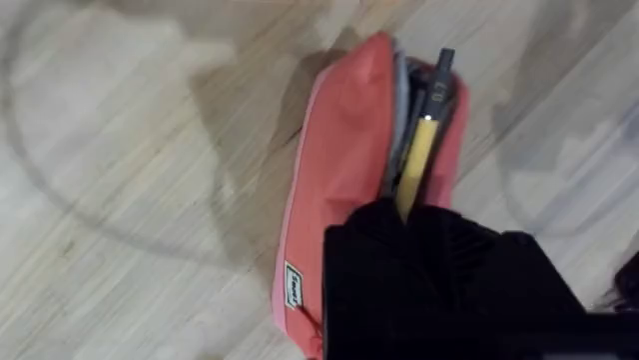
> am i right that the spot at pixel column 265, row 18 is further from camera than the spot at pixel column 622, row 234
No.
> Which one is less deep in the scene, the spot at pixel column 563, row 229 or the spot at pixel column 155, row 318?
spot at pixel column 155, row 318
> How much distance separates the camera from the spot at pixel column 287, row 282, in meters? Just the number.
0.256
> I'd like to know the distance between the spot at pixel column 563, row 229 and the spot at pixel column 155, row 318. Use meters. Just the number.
0.387
